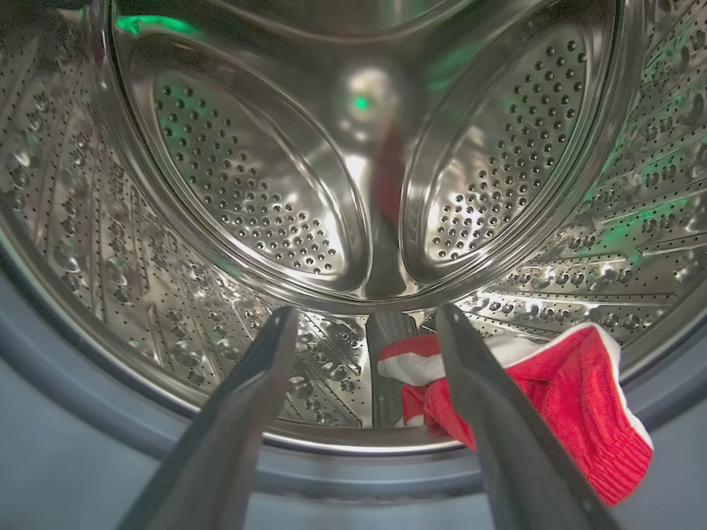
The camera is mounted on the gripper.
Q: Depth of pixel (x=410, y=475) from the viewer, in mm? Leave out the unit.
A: 159
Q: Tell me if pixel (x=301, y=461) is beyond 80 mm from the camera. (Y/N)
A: Y
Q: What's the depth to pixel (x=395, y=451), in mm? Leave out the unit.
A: 163
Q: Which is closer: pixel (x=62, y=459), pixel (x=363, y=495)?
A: pixel (x=62, y=459)
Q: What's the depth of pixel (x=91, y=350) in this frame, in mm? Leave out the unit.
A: 163
